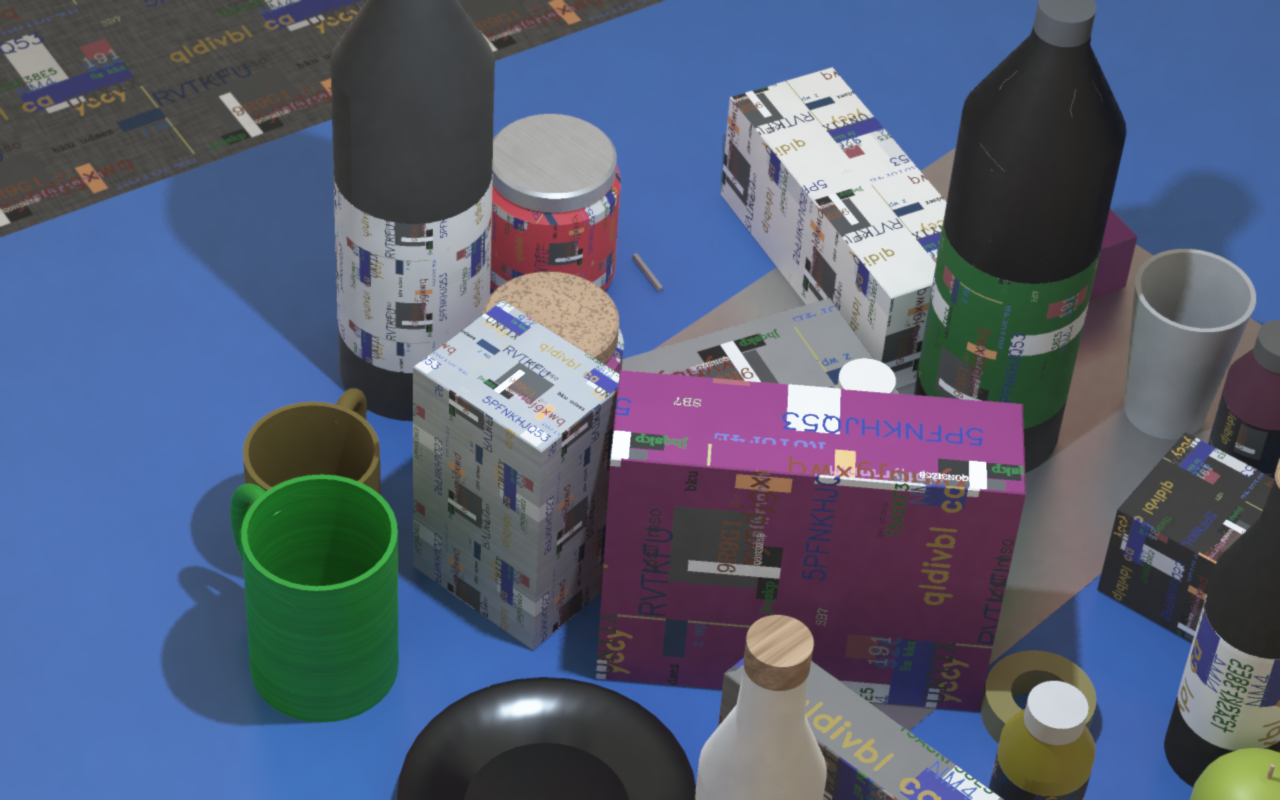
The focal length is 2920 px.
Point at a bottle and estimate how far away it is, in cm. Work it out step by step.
Location: (1025, 227)
Endpoints: (945, 211), (1101, 245)
Size in the image = √((1101 - 945)² + (245 - 211)²) = 160 px
True size ≈ 8.6 cm
Depth = focal length × true size / size in the image = 2920 × 8.6 / 160 = 156.9 cm
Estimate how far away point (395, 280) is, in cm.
162.2
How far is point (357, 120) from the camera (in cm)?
155.1
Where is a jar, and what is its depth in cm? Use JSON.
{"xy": [554, 200], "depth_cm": 170.5}
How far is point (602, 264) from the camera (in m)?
1.76
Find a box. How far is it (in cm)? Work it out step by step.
Location: (809, 532)
Endpoints: (606, 524), (1011, 558)
Size in the image = √((1011 - 606)² + (558 - 524)²) = 406 px
True size ≈ 20.7 cm
Depth = focal length × true size / size in the image = 2920 × 20.7 / 406 = 148.9 cm
